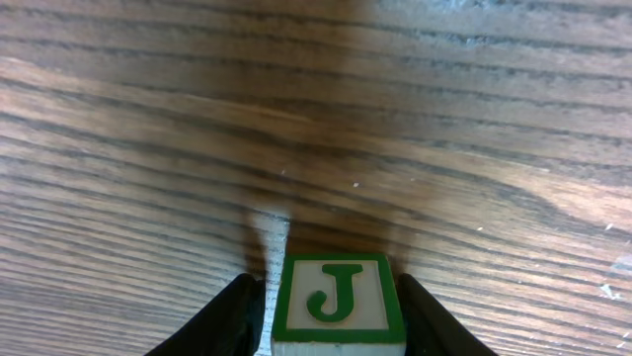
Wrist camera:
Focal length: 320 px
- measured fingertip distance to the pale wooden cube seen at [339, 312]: 0.02 meters.
